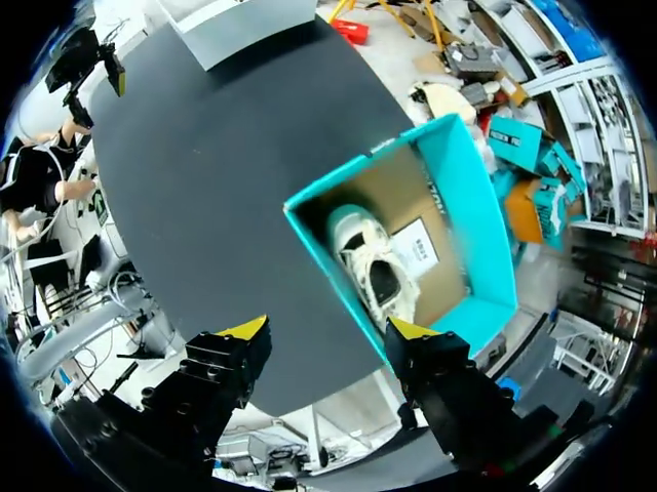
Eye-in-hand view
Report the depth value at the spot at (366, 303). -> Approximately 32.7 centimeters.
What's the as-the-crow-flies distance from the spot at (366, 303) to the spot at (183, 87)? -> I get 58.3 centimeters.
From the camera, how far is the spot at (221, 324)? -> The camera is 38.6 centimeters from the spot at (221, 324).
For this image, is the spot at (457, 375) less than 4 centimeters away from the camera? -> No.
How far is the spot at (344, 344) from where the picture was taken? -> Roughly 42.9 centimeters from the viewpoint.
distance from camera to the spot at (183, 87)? -> Maybe 30.0 centimeters.
Give the depth of the spot at (290, 66) relative to the camera. -> I'd estimate 33.3 centimeters.
Where along the depth axis is the spot at (305, 357), counting from the camera? -> I'd say 42.1 centimeters.
